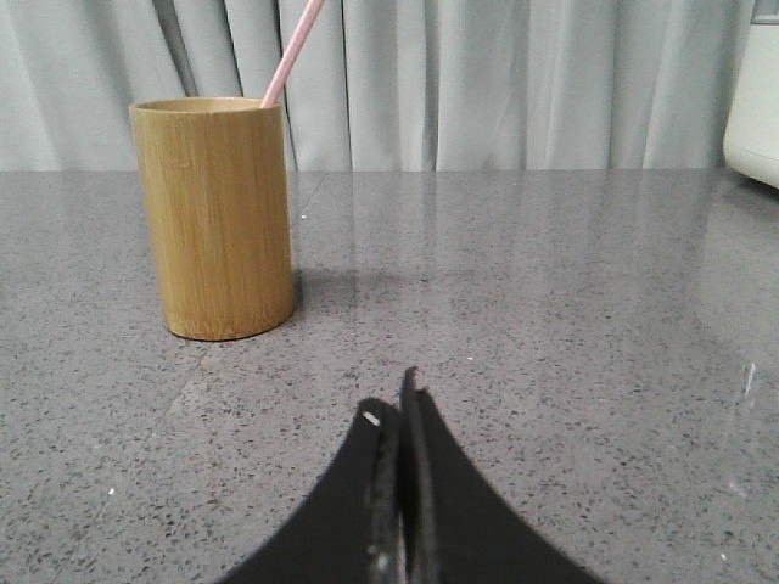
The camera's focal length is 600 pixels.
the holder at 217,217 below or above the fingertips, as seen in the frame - above
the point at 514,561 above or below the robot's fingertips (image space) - below
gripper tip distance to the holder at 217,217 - 234 millimetres
